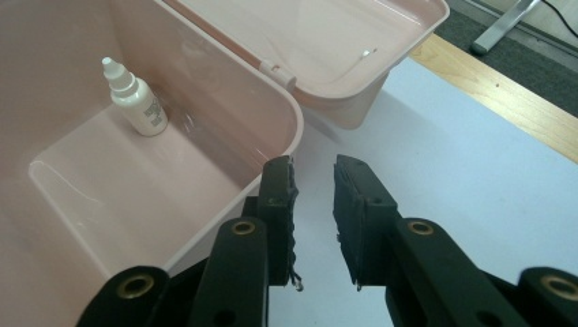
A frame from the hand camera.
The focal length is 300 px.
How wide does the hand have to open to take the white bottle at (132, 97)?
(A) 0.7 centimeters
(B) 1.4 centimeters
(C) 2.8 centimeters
(C)
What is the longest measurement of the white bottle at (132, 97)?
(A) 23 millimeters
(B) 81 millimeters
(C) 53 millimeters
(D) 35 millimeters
(B)
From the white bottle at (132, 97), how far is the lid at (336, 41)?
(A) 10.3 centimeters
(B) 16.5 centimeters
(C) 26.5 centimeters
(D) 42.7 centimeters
(B)
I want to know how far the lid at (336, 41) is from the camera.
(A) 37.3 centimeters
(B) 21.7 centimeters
(B)
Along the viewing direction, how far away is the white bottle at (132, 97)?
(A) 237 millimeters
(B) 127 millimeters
(A)
